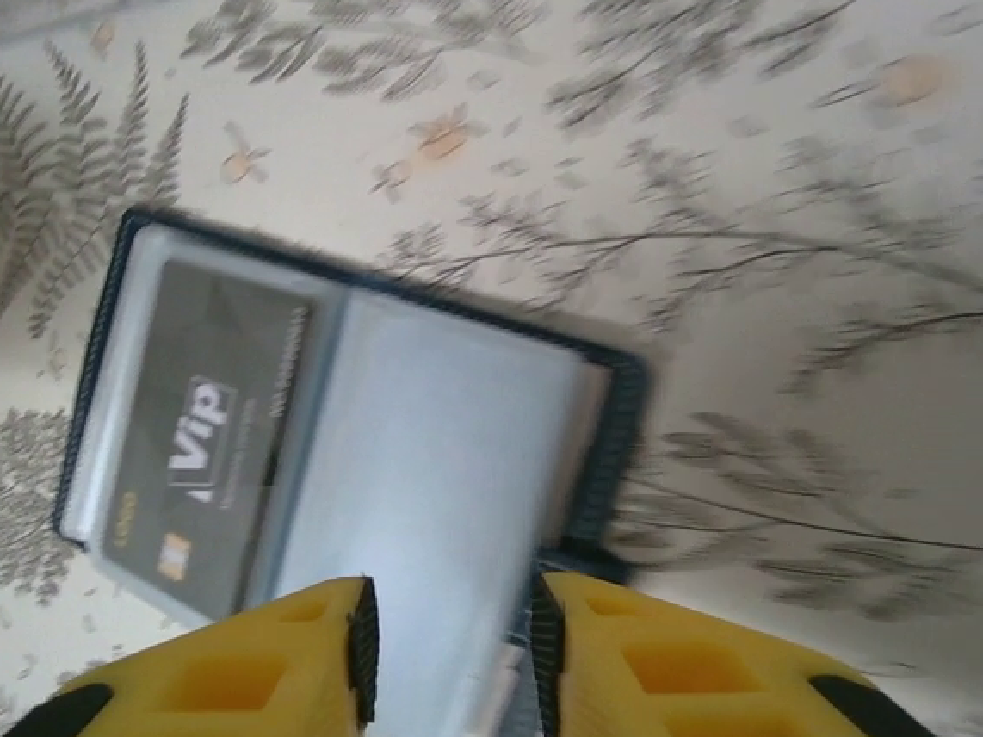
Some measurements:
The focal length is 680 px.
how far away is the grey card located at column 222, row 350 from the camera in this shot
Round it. 17 cm
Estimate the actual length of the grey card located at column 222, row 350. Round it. 9 cm
